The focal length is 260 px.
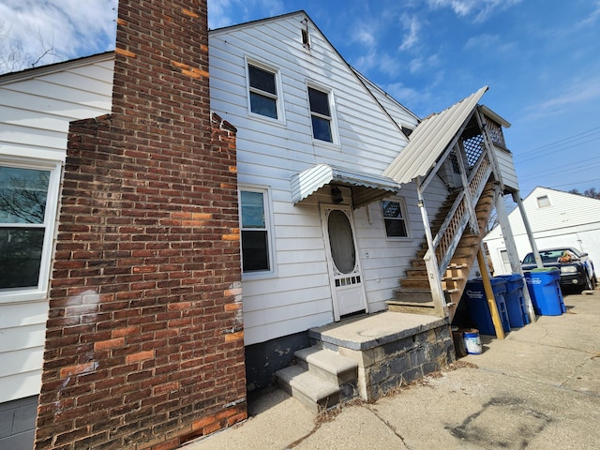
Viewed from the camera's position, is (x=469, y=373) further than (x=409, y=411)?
Yes

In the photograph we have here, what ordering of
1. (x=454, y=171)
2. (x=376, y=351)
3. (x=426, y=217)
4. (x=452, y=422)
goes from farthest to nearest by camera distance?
(x=454, y=171)
(x=426, y=217)
(x=376, y=351)
(x=452, y=422)

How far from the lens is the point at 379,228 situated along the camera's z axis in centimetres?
605

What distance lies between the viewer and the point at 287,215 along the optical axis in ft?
15.3

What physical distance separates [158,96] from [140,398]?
3.37 metres

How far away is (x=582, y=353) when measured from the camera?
13.3 ft

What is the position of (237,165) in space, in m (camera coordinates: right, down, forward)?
(-1.05, -1.00, 4.34)

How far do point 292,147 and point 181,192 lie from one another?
267 centimetres

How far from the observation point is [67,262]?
241 cm

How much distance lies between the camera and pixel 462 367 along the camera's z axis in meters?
3.99

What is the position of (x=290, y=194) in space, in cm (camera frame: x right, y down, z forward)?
(-18, -57, 480)

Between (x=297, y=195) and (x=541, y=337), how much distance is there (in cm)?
548

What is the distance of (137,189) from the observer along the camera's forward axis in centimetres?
285

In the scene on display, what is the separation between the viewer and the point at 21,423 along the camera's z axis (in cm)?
250

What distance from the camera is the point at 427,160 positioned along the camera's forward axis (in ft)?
16.5

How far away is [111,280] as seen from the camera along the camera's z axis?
2555 mm

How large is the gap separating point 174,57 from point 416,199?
6411 mm

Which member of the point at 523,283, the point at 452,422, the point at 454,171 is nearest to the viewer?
the point at 452,422

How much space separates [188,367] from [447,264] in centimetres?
458

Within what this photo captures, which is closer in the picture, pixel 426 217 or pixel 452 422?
pixel 452 422

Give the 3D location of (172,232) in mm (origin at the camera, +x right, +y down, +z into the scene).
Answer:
(-1445, 91, 2932)

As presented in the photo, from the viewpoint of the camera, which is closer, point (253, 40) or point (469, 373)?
point (469, 373)

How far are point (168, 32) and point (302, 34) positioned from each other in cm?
377
